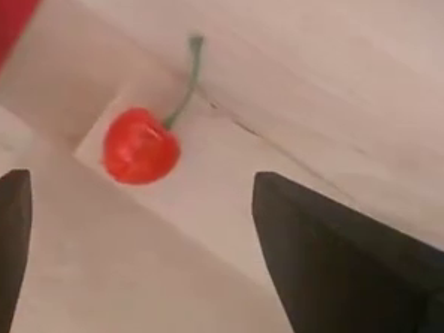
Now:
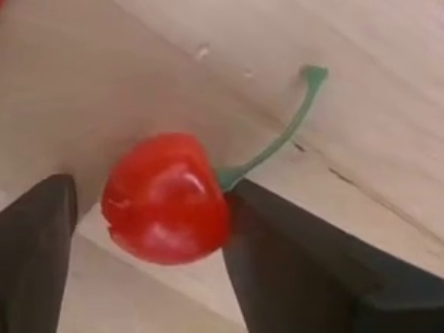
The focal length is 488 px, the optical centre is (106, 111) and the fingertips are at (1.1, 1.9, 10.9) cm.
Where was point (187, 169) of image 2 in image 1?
[147, 126]
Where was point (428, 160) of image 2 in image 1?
[306, 119]
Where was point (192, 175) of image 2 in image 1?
[150, 129]
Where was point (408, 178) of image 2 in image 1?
[296, 132]
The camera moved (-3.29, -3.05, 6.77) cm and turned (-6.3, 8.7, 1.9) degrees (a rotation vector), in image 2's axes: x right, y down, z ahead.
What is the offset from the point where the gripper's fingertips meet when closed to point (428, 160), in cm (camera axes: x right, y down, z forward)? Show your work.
Same point in image 1: (306, 119)
Lens distortion: small
Without the rotation = (306, 119) rotated by (6.3, -8.7, -1.9) degrees = (224, 61)
Disparity in x = 224 - 428 = -204 px
Pixels from centre = 224 - 106 = 118 px
Depth = (focal length × move right - pixels from centre × move ahead) / disparity = (488 × (-3.29) - 118 × 6.77) / (-204) = (-1605.52 - 798.86) / (-204) = -2404.38 / (-204) = 11.8 cm
Right of the camera = (x - centre x) × depth / focal length = (428 - 106) × 11.8 / 488 = 7.8 cm
Down from the camera = (y - centre y) × depth / focal length = (160 - 111) × 11.8 / 488 = 1.2 cm
From the fingertips = (right, down, depth) - fingertips = (7.8, 1.2, 11.8) - (1.1, 1.9, 10.9) = (6.7, -0.7, 0.9) cm
Would the fingertips close on that exact spot? no
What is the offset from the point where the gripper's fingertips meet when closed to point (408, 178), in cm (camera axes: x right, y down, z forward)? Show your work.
Same point in image 1: (296, 132)
Lens distortion: small
Without the rotation = (296, 132) rotated by (6.3, -8.7, -1.9) degrees = (215, 74)
Disparity in x = 215 - 408 = -193 px
Pixels from centre = 215 - 106 = 109 px
Depth = (focal length × move right - pixels from centre × move ahead) / disparity = (488 × (-3.29) - 109 × 6.77) / (-193) = (-1605.52 - 737.93) / (-193) = -2343.45 / (-193) = 12.1 cm
Right of the camera = (x - centre x) × depth / focal length = (408 - 106) × 12.1 / 488 = 7.5 cm
Down from the camera = (y - centre y) × depth / focal length = (178 - 111) × 12.1 / 488 = 1.7 cm
From the fingertips = (right, down, depth) - fingertips = (7.5, 1.7, 12.1) - (1.1, 1.9, 10.9) = (6.4, -0.2, 1.2) cm
Would the fingertips close on that exact spot? no
